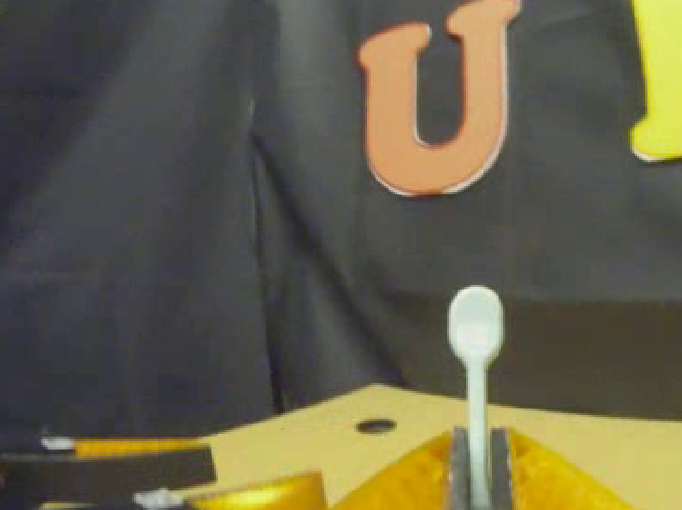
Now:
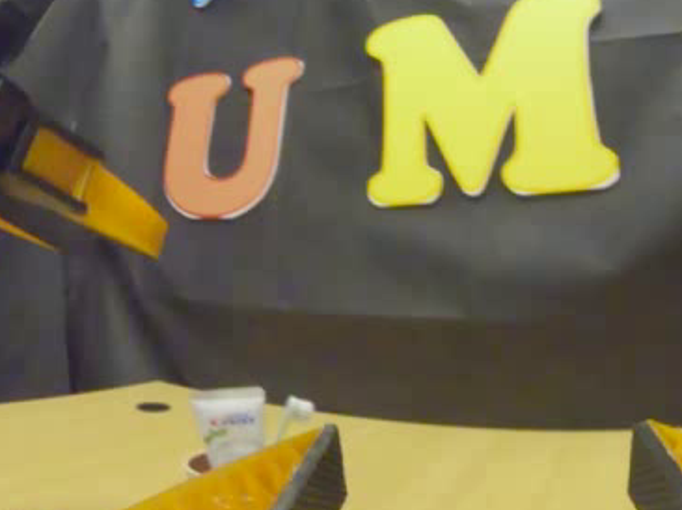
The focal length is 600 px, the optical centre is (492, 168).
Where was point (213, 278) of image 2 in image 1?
[440, 265]
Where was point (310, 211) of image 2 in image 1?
[555, 175]
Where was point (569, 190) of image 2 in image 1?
out of view
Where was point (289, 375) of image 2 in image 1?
[550, 376]
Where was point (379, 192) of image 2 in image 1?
[647, 143]
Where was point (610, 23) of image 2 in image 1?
out of view
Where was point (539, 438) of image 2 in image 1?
out of view
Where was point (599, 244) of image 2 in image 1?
out of view
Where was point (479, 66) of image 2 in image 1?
out of view
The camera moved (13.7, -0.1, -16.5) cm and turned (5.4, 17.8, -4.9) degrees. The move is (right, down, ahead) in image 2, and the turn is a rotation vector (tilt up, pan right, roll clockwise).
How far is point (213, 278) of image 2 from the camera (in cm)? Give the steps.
Match in image 1: (440, 265)
Lens distortion: too large to triangulate
Depth ≈ 90.4 cm
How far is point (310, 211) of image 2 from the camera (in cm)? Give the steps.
Match in image 1: (555, 175)
Lens distortion: too large to triangulate
Depth ≈ 87.0 cm
